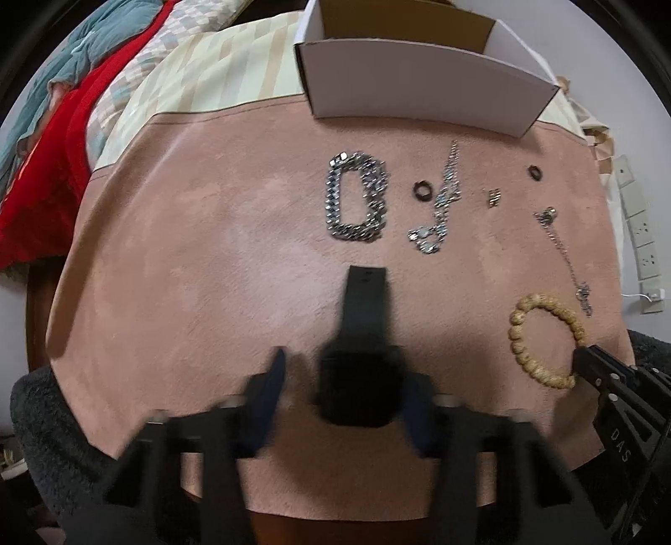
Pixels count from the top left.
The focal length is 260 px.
point (229, 383) camera range: 141 millimeters
point (386, 201) distance from viewpoint: 152 millimeters
lens-to-point (394, 125) distance: 162 millimeters
direct distance point (229, 383)–point (451, 87): 243 millimeters
point (310, 272) observed depth: 148 millimeters
